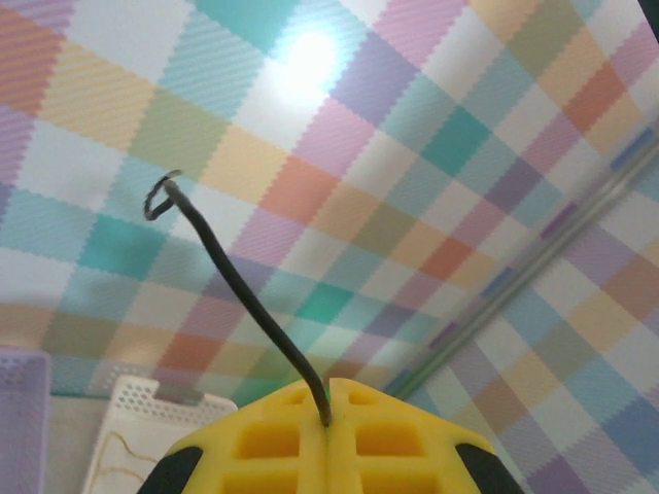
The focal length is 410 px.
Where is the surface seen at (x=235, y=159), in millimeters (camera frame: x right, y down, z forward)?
(-111, -112, 507)

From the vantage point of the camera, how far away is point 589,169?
748 millimetres

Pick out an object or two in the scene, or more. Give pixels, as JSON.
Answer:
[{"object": "black cable", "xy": [242, 298]}]

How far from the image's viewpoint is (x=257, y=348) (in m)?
0.749

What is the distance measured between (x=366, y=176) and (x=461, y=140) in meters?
0.159

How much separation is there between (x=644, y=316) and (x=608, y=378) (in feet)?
0.408

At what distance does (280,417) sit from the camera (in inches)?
2.90

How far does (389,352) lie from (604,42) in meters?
0.681

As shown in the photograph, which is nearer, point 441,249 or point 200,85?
point 200,85

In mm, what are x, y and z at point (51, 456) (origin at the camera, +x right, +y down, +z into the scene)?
(-387, 296, 569)

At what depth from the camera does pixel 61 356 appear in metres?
0.608

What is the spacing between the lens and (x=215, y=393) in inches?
31.13

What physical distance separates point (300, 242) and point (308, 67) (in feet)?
0.842

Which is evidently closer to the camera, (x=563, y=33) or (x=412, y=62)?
(x=412, y=62)

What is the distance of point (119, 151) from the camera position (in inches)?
17.93

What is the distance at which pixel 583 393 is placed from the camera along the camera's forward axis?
2.402ft

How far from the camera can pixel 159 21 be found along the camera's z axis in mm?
393

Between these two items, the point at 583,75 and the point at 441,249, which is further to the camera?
the point at 441,249
